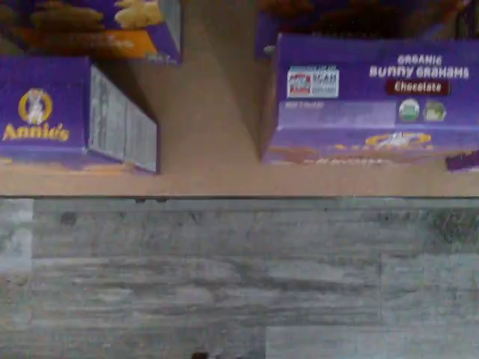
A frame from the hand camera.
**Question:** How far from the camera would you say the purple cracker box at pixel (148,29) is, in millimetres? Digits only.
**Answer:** 339

